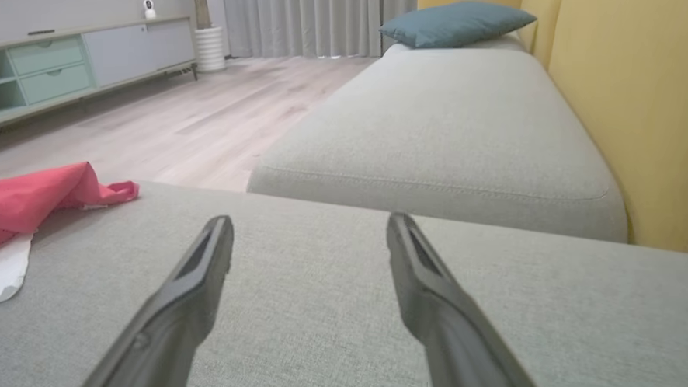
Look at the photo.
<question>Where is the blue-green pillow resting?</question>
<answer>It is resting on the far end of the grey seat, next to the yellow backrest.</answer>
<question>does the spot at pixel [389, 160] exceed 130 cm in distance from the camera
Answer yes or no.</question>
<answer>No</answer>
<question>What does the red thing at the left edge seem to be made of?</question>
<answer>It seems to be made of soft fabric.</answer>
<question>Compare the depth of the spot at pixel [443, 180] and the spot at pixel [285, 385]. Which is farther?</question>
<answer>The spot at pixel [443, 180]</answer>
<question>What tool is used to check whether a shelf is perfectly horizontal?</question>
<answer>A spirit level</answer>
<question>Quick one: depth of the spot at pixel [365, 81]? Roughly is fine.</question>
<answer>103 cm</answer>
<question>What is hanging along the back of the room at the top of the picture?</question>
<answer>Those are long grey curtains.</answer>
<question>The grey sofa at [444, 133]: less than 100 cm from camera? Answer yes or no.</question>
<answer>Yes</answer>
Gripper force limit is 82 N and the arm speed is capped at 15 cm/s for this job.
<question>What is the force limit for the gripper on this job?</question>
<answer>The gripper force limit is 82 N.</answer>
